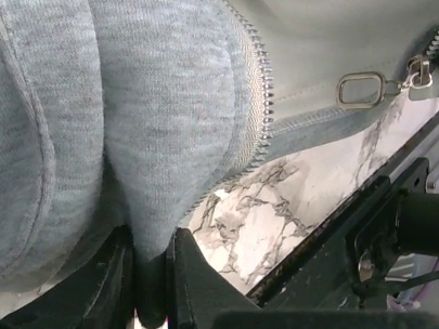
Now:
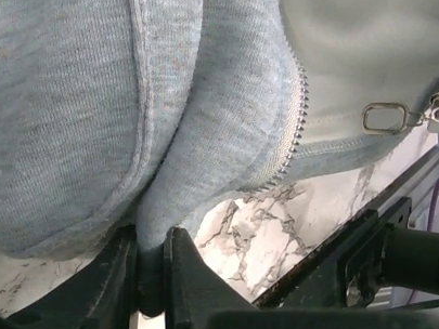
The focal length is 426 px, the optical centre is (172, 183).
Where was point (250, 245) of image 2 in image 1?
[239, 234]
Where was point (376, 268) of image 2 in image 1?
[391, 238]
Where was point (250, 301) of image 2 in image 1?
[247, 292]
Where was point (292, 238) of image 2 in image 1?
[288, 220]
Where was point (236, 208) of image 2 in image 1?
[218, 199]
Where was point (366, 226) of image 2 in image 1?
[377, 195]
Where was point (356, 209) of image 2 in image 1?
[362, 179]
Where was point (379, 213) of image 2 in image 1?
[392, 179]
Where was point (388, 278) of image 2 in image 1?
[405, 247]
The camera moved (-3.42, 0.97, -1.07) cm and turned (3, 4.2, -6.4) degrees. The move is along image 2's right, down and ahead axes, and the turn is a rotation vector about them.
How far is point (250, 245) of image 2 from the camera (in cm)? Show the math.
Match in image 1: (239, 234)
Lens distortion: small
With the camera's turn undone = (239, 234) rotated by (-3, -4.2, 6.4) degrees = (200, 262)
Shift in x = 200 - 250 = -50 px
Pixels from centre = 200 - 172 = 28 px
Depth = (focal length * move right - pixels from centre * move ahead) / shift = (426 * (-3.42) - 28 * (-1.07)) / (-50) = (-1456.92 - (-29.96)) / (-50) = -1426.96 / (-50) = 28.5 cm
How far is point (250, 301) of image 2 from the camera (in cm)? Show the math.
Match in image 1: (247, 292)
Lens distortion: small
With the camera's turn undone = (247, 292) rotated by (-3, -4.2, 6.4) degrees = (202, 321)
Shift in x = 202 - 250 = -48 px
Pixels from centre = 202 - 172 = 30 px
Depth = (focal length * move right - pixels from centre * move ahead) / shift = (426 * (-3.42) - 30 * (-1.07)) / (-48) = (-1456.92 - (-32.1)) / (-48) = -1424.82 / (-48) = 29.7 cm
